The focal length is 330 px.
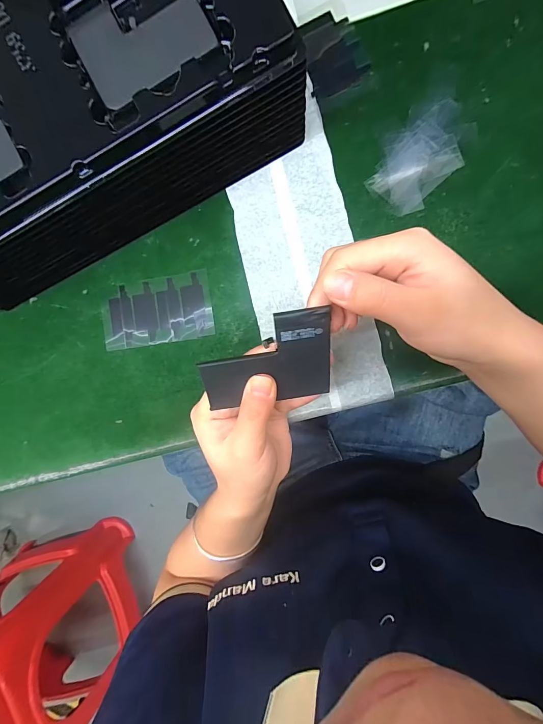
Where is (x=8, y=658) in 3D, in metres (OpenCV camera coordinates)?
(-0.543, 0.611, 0.686)

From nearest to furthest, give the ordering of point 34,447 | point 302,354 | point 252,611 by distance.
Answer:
point 302,354 → point 252,611 → point 34,447

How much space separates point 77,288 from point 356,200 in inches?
9.70

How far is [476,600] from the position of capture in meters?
0.210

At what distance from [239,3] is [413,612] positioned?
0.373 m

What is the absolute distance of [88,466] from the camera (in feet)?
0.946

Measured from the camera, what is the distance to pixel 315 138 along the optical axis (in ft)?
0.883

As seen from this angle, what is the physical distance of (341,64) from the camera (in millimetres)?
266

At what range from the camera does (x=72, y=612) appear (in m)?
1.044

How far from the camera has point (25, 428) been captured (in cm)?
29.2

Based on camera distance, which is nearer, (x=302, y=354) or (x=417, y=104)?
(x=302, y=354)

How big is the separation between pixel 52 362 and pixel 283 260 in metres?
0.220

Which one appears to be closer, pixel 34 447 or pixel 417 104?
pixel 417 104

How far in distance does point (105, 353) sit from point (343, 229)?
0.225 meters

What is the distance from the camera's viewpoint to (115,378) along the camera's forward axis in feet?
0.932

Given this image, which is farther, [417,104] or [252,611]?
[417,104]

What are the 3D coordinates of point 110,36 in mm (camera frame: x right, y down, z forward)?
(-95, -193, 197)

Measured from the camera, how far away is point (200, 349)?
278 mm

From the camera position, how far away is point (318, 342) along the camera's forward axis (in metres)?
0.194

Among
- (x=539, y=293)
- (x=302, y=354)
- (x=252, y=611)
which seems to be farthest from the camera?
(x=539, y=293)

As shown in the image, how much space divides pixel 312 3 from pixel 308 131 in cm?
9.8

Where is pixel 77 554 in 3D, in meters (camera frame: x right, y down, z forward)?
(-0.554, 0.548, 0.948)

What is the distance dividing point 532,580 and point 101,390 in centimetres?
33.6
